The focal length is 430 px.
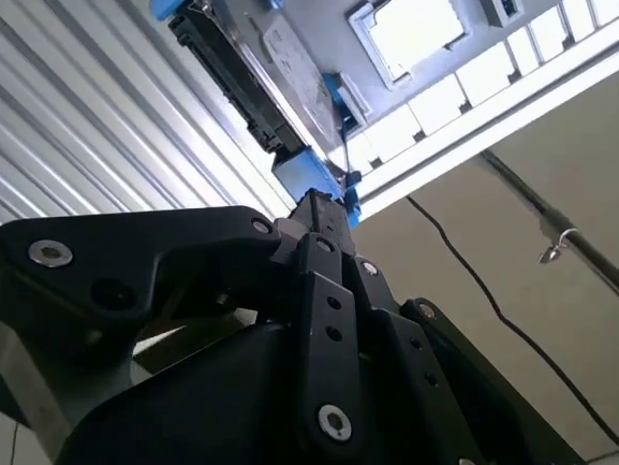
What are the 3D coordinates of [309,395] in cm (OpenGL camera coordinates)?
(0.0, -2.6, -6.9)

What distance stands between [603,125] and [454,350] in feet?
4.39

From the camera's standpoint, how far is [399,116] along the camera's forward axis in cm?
32.4

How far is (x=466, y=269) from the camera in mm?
1416

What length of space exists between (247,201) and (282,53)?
0.17 metres

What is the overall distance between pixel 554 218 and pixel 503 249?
93.0cm

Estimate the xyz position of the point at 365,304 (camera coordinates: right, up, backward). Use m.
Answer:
(0.014, -0.019, -0.111)

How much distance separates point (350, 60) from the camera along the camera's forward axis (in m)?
0.29

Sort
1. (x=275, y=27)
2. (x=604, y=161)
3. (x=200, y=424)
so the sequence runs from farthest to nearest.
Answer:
(x=604, y=161), (x=275, y=27), (x=200, y=424)

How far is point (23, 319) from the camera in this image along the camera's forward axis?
6.8 centimetres

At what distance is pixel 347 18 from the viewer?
28.0 cm

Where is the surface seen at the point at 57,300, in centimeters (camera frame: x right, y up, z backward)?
(-3.9, -1.1, -6.6)

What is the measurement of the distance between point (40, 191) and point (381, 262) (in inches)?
45.51

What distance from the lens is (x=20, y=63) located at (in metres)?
0.30

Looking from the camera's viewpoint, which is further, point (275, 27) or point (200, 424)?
point (275, 27)

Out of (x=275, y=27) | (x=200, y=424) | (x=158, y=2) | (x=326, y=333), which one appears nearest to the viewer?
(x=200, y=424)

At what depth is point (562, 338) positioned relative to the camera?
1555 millimetres

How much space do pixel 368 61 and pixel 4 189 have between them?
1.029ft

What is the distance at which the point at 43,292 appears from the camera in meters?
0.07

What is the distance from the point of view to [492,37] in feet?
0.94

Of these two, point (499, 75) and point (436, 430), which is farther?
point (499, 75)

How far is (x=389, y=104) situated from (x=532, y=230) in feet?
3.96

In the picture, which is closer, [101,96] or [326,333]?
[326,333]
